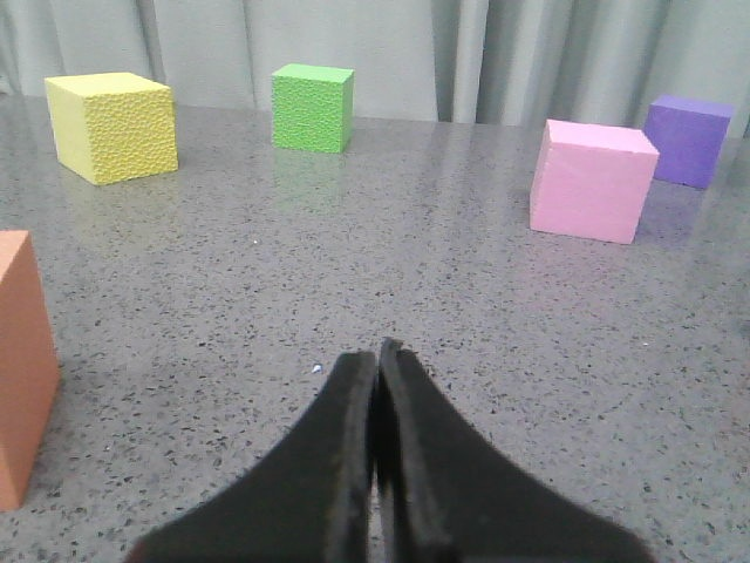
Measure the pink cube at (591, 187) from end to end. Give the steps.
True span ≈ 7.5 cm
Opposite edges: (584, 237), (602, 126)
Apparent span = √((602 − 584)² + (237 − 126)²) = 112 px
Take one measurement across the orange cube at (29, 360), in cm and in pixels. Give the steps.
True span ≈ 7.5 cm
Opposite edges: (29, 236), (29, 475)
Apparent span = 475 − 236 = 239 px
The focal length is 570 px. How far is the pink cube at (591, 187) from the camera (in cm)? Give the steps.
Depth = focal length × true span ÷ apparent span = 570 × 7.5 ÷ 112 = 38.2 cm
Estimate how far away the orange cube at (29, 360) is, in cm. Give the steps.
Depth = focal length × true span ÷ apparent span = 570 × 7.5 ÷ 239 = 17.9 cm
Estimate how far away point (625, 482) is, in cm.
19.2
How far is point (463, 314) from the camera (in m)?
0.277
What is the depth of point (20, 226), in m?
0.327
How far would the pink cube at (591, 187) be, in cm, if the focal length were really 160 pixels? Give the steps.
Depth = focal length × true span ÷ apparent span = 160 × 7.5 ÷ 112 = 10.7 cm
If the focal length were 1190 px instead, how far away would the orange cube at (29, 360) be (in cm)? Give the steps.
Depth = focal length × true span ÷ apparent span = 1190 × 7.5 ÷ 239 = 37.3 cm
